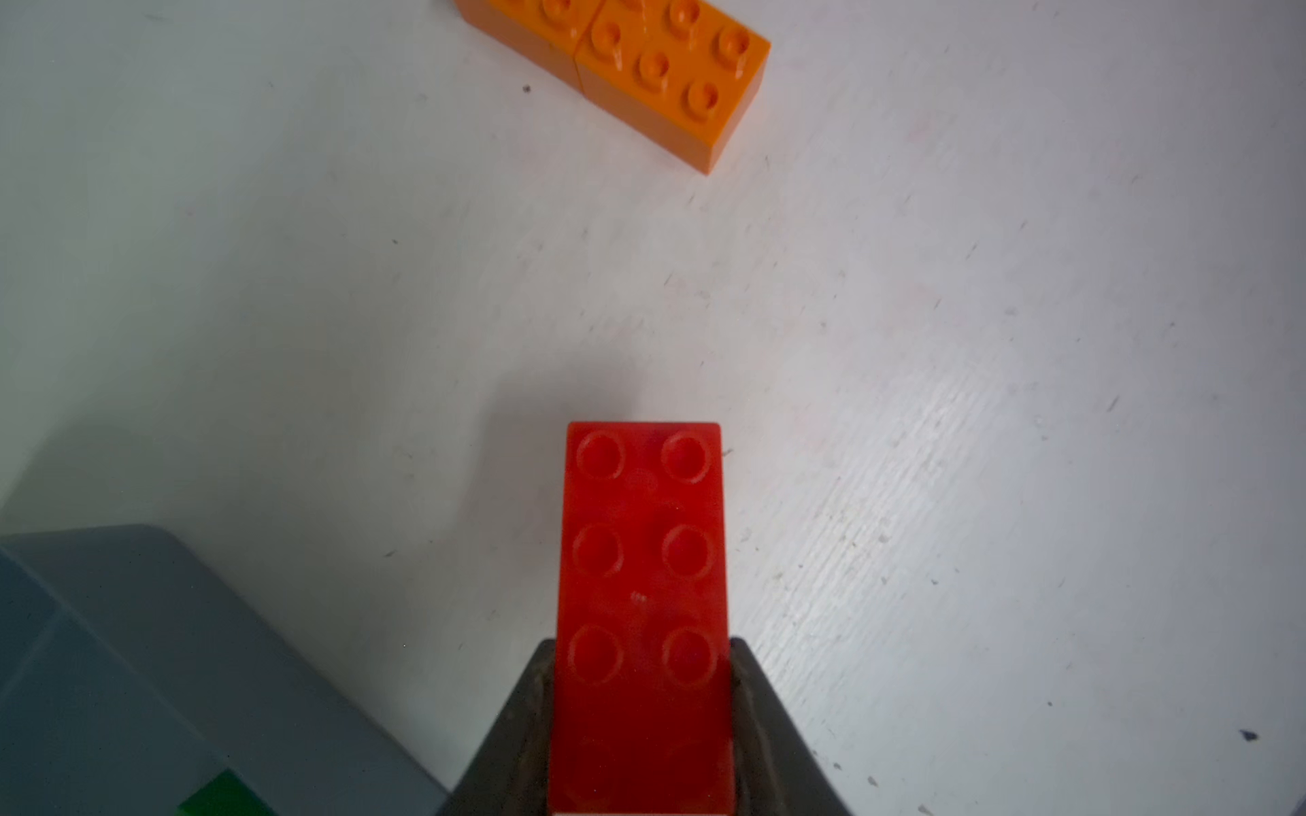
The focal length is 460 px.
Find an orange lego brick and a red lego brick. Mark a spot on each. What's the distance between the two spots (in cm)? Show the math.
Orange lego brick: pixel (668, 60), depth: about 13.0 cm
Red lego brick: pixel (641, 755), depth: about 7.7 cm
Gap across the image: about 14.6 cm
Depth gap = 13.0 - 7.7 = 5.3 cm
Total distance = sqrt(gap across the image^2 + depth gap^2) = sqrt(14.6^2 + 5.3^2) = 15.5 cm
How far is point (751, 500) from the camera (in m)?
0.15
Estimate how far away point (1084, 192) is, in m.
0.14
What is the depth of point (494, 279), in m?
0.15
